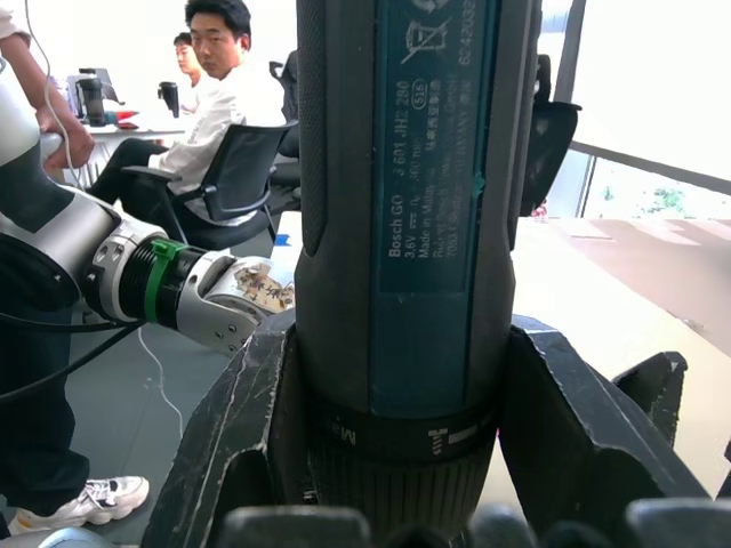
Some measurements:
Point <213, 17> has a depth from the camera of 57 in.
Point <505, 402> has a depth from the camera of 3 in.
Point <588, 305> has a depth from the camera of 18 in.
Taking depth into account, point <588, 305> and point <480, 134> are 17 in apart.
The estimated distance from point <213, 17> to point <396, 190> is 66 in.
